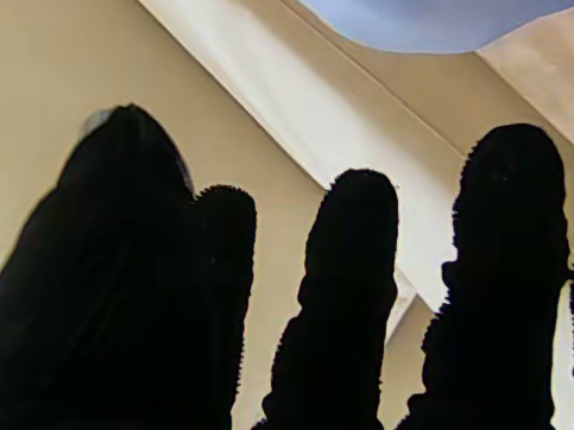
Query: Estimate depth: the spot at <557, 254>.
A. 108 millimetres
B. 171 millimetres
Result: A.
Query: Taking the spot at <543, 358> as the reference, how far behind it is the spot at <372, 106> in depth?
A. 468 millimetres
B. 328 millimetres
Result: B.
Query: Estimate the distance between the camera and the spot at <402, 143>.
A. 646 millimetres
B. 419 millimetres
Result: B.
